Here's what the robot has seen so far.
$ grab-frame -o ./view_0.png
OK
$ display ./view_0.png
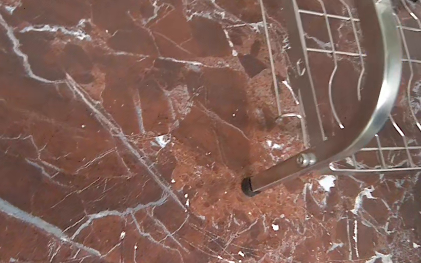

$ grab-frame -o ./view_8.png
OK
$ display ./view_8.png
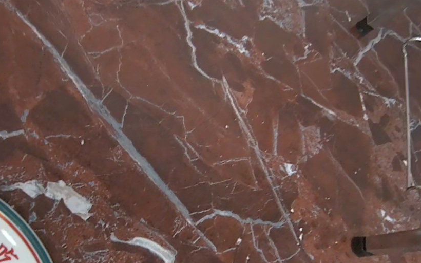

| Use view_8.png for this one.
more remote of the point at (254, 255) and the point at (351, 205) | The point at (351, 205) |
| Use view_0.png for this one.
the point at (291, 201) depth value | 33.2 cm |
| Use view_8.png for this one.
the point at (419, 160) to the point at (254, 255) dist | 23.7 cm |
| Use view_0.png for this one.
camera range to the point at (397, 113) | 44.1 cm |
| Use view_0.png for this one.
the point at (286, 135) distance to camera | 35.4 cm |
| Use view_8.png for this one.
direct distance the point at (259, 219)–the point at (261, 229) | 0.7 cm |
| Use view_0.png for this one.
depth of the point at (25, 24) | 26.1 cm |
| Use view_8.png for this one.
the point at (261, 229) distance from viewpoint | 27.4 cm |
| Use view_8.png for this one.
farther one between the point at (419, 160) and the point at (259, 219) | The point at (419, 160) |
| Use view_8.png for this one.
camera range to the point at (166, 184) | 24.4 cm |
